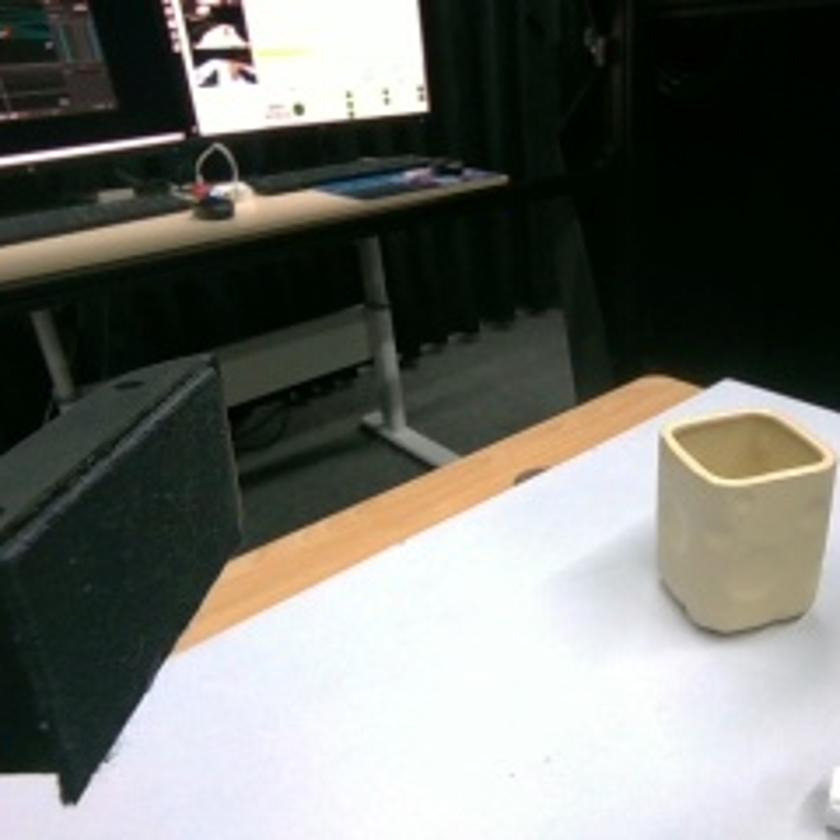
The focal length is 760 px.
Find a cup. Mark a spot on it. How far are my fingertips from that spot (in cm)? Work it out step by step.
Where the fingertips would meet: at (595, 434), depth ≈ 11.2 cm
Cup: at (747, 519), depth ≈ 40.9 cm
Ahead = object depth - fingertip depth = 40.9 - 11.2 = 29.7 cm
Right of the fingertips ≈ 10.8 cm
Down from the fingertips ≈ 5.1 cm
Distance = sqrt(ahead^2 + right^2 + down^2) = sqrt(29.7^2 + 10.8^2 + 5.1^2) = 32.0 cm
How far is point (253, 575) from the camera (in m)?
0.558
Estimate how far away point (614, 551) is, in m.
0.535
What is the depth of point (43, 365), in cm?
169.4
